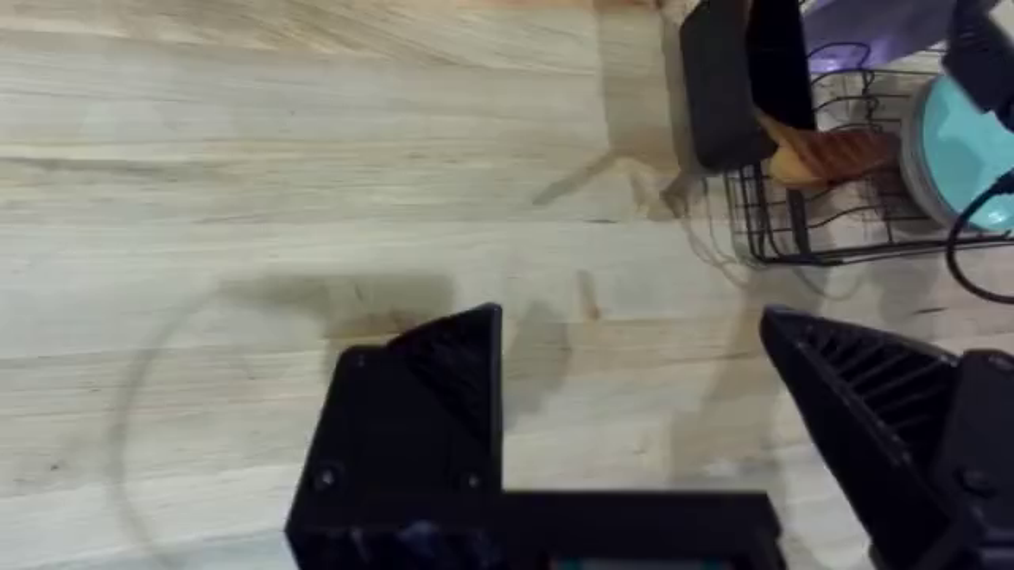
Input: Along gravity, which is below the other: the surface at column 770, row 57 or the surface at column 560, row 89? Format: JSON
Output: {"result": "surface at column 560, row 89"}
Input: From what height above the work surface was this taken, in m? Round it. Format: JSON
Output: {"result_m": 0.47}
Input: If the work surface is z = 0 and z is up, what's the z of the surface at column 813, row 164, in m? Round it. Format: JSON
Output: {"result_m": 0.19}
